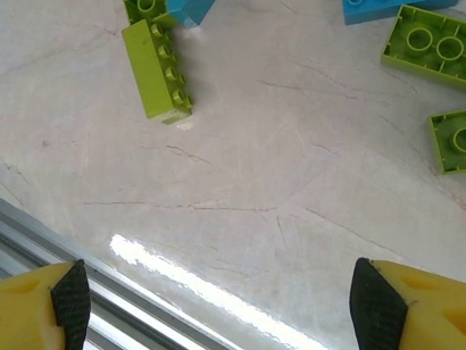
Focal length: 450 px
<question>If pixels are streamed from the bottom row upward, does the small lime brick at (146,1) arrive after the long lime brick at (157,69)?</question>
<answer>yes</answer>
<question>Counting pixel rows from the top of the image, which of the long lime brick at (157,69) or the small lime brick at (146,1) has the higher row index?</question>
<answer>the long lime brick</answer>
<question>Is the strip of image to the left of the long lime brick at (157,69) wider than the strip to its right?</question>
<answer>no</answer>
